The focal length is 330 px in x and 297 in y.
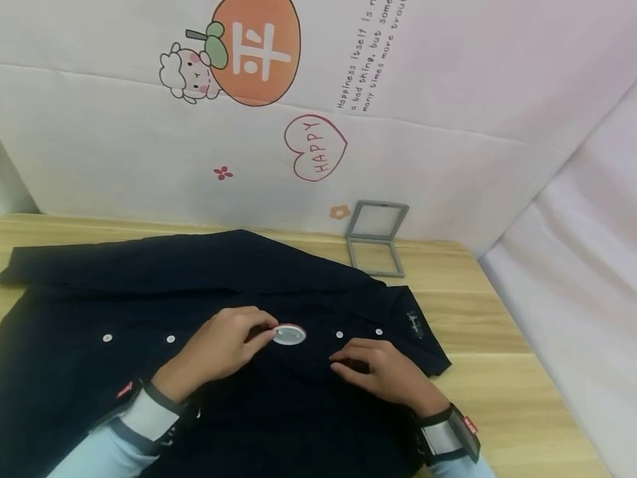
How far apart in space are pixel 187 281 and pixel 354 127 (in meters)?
0.414

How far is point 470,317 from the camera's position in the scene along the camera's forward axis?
67.5 centimetres

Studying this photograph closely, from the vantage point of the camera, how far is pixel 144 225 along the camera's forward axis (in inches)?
25.37

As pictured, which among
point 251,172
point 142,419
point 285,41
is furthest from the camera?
point 251,172

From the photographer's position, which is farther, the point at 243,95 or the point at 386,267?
the point at 386,267

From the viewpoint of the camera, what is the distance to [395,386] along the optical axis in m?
0.396

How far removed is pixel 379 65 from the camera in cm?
48.2

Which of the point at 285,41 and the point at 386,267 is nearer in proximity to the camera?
the point at 285,41

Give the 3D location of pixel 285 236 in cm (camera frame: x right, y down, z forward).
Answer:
(-7.3, -0.7, 71.4)

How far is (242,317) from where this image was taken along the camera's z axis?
36.8cm

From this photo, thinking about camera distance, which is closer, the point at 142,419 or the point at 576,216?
the point at 142,419

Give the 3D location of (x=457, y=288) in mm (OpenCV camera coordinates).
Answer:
(288, 116, 709)

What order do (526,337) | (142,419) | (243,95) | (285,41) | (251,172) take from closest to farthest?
(142,419), (285,41), (243,95), (251,172), (526,337)

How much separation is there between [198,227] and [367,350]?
43.3 cm

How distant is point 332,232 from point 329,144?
234 mm

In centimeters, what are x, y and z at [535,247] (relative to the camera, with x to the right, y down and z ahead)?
(43.3, 2.0, 69.5)

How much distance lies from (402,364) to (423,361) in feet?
0.490

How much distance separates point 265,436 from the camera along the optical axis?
405mm

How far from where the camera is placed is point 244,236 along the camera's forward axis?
695 millimetres

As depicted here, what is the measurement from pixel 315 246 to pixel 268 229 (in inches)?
4.35

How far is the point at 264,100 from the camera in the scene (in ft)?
1.642

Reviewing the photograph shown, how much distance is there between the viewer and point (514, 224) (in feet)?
2.447

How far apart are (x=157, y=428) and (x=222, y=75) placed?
1.616 ft
